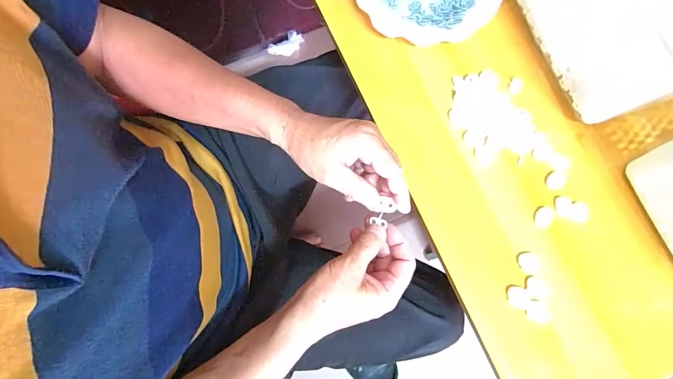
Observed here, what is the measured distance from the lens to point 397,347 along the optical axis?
0.44m

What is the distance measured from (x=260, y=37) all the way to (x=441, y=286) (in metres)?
0.77

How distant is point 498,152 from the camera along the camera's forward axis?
1.324ft

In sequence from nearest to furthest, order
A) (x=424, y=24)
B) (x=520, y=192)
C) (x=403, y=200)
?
(x=403, y=200) → (x=520, y=192) → (x=424, y=24)

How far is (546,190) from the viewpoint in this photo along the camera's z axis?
0.39 metres

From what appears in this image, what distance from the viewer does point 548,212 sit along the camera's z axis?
0.39 m

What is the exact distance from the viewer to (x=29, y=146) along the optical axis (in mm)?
195

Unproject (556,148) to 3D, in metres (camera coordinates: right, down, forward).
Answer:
(0.256, -0.048, 0.405)

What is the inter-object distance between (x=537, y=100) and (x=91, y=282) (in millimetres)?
476

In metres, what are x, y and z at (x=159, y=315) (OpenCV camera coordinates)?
(-0.144, 0.103, 0.284)

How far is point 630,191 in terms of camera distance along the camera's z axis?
1.292 feet

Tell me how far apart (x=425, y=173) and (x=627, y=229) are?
0.22m

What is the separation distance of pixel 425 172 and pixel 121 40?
0.35 meters

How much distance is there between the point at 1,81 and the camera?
18.8 centimetres

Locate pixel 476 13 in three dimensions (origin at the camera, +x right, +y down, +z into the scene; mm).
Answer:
(173, -217, 430)

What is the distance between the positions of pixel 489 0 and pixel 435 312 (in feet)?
1.30

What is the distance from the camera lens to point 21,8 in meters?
0.22

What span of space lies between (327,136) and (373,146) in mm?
44

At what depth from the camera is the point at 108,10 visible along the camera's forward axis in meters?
0.34

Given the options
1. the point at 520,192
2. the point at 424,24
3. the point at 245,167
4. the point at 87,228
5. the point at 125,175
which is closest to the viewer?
the point at 87,228

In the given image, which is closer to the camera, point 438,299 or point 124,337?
point 124,337

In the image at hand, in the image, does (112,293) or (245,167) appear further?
(245,167)

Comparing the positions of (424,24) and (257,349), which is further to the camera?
(424,24)
